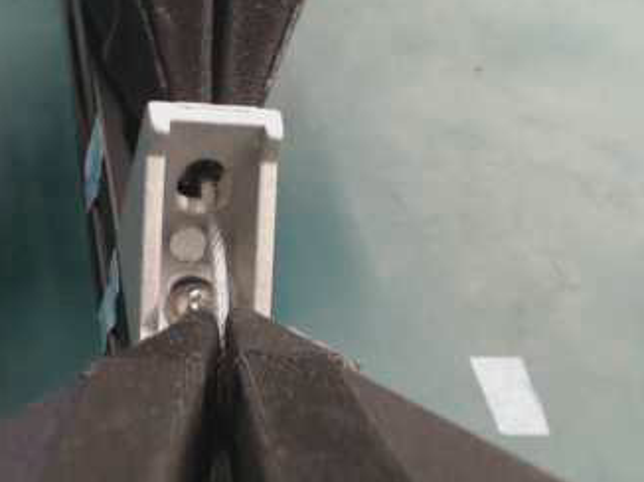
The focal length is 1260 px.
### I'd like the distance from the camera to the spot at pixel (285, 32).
18.3 cm

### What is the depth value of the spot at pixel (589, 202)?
28.2 cm

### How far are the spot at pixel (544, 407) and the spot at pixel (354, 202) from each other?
13.4 cm

